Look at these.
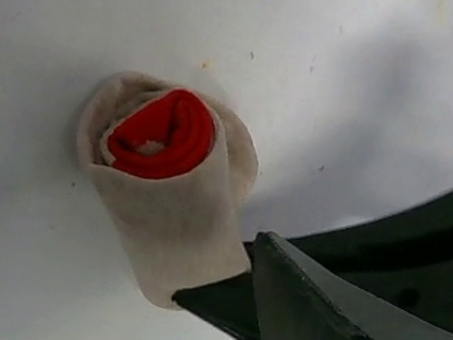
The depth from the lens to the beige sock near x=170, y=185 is 16.6 centimetres.
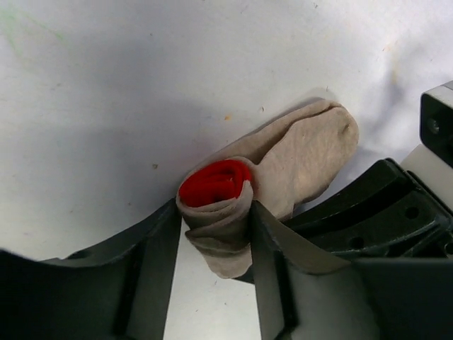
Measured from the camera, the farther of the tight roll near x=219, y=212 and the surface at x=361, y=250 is the surface at x=361, y=250.
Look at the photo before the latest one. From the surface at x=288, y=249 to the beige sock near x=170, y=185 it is 5.0 centimetres.
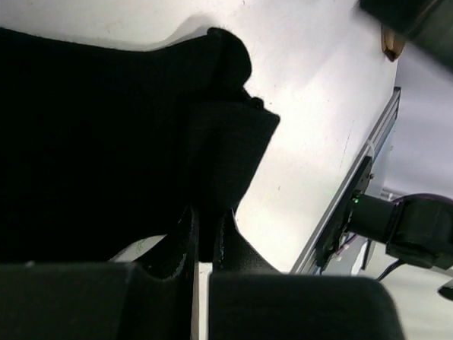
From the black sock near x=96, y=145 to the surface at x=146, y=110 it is 2.4 centimetres.
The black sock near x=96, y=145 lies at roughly 10.6 centimetres from the camera.
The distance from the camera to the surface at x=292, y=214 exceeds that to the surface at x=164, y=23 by 17.9 centimetres.
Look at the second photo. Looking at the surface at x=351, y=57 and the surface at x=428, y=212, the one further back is the surface at x=351, y=57.
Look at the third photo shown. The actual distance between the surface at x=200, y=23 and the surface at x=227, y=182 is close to 7.5 centimetres.
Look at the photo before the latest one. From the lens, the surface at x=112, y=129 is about 11.4 centimetres away.
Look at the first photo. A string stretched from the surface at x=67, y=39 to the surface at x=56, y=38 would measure 0.4 centimetres.
